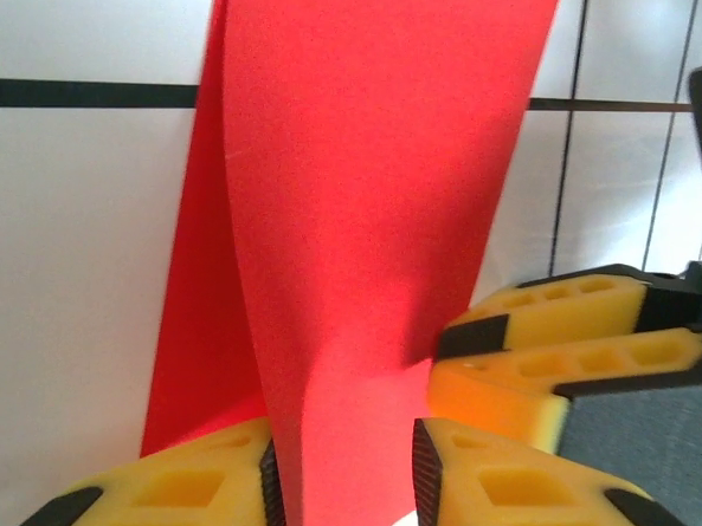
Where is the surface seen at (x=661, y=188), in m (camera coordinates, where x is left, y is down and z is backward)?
(-0.159, -0.038, -0.240)

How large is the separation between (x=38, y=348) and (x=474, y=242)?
0.12 metres

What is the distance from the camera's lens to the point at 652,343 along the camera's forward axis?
10.9 centimetres

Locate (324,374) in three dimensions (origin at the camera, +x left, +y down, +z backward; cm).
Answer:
(0.7, 2.8, -11.8)

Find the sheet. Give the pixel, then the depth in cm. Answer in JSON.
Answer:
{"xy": [372, 195], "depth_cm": 11.4}

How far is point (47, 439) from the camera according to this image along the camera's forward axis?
0.268ft

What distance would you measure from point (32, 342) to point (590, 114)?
7.40 inches

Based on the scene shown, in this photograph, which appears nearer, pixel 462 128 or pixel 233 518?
pixel 233 518

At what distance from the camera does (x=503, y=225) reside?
0.16 metres

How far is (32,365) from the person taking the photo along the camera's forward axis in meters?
0.08

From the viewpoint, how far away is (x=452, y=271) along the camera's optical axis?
143 millimetres

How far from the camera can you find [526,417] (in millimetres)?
102

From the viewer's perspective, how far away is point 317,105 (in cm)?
9.8

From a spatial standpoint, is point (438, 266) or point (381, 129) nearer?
point (381, 129)

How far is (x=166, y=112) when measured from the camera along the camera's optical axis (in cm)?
8.2

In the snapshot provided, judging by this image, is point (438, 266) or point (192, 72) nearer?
point (192, 72)

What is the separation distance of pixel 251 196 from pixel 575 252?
153mm

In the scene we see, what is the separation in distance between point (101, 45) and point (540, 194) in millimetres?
143
